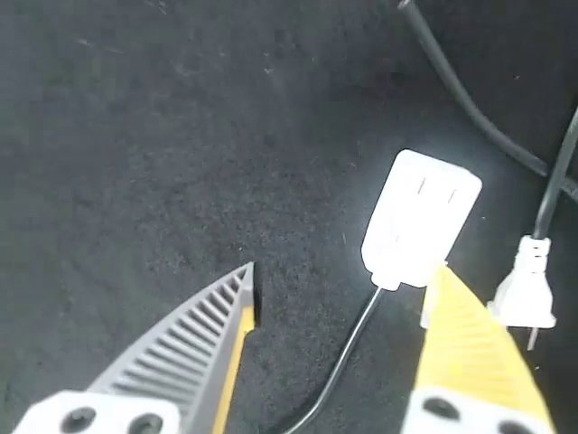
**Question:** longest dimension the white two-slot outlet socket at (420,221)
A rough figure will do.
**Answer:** Approximately 2 in

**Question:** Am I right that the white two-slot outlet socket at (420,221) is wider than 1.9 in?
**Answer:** No

